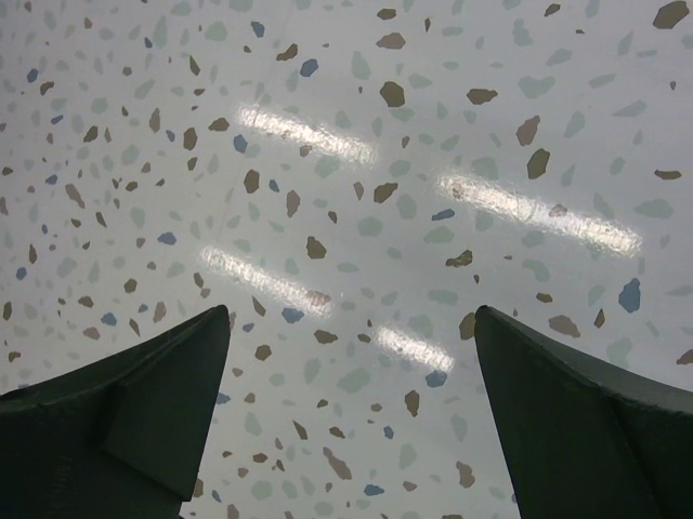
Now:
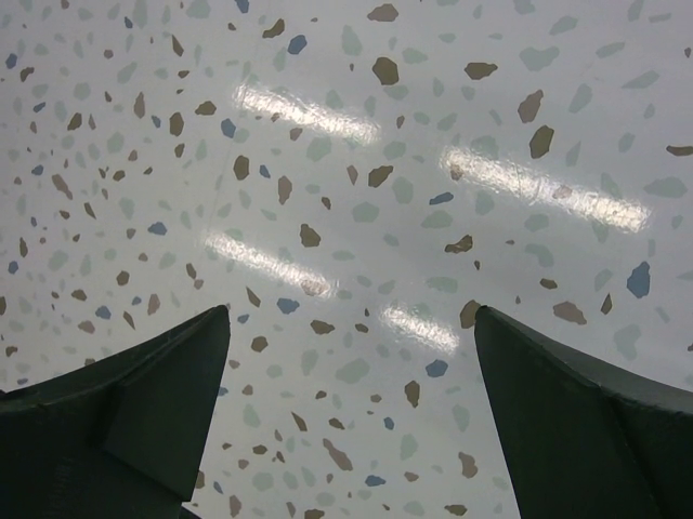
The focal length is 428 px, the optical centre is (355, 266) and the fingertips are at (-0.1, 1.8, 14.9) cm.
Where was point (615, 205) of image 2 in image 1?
[607, 224]
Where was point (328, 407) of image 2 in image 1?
[329, 415]
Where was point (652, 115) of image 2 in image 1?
[641, 141]
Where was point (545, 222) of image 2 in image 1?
[541, 239]
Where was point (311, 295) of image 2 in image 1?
[315, 305]
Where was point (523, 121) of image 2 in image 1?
[521, 144]
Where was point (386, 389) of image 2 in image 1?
[386, 399]
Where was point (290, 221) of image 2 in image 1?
[297, 233]
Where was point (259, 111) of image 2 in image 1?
[270, 129]
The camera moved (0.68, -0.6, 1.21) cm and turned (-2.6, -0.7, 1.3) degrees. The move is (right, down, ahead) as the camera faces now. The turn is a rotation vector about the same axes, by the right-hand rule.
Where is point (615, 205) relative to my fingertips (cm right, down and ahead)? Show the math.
Match in image 1: (607, 224)
Lens distortion: small
Corrected for the turn = (607, 224) rotated by (2.6, 0.7, -1.3) degrees = (614, 198)
Parallax in y = 198 - 205 = -7 px, too small to triangulate
Depth ≈ 25.5 cm
Right of the camera ≈ 15.7 cm
Down from the camera ≈ -3.6 cm
From the fingertips = (right, down, depth) - fingertips = (15.7, -3.6, 25.5) - (-0.1, 1.8, 14.9) = (15.8, -5.4, 10.6) cm
Would closing now pinch that exact spot? no
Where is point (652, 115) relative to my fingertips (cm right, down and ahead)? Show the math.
Match in image 1: (641, 141)
Lens distortion: small
Corrected for the turn = (641, 141) rotated by (2.6, 0.7, -1.3) degrees = (650, 112)
Parallax in y = 112 - 115 = -3 px, too small to triangulate
Depth ≈ 24.5 cm
Right of the camera ≈ 17.3 cm
Down from the camera ≈ -8.8 cm
From the fingertips = (right, down, depth) - fingertips = (17.3, -8.8, 24.5) - (-0.1, 1.8, 14.9) = (17.4, -10.6, 9.6) cm
Would closing now pinch that exact spot? no
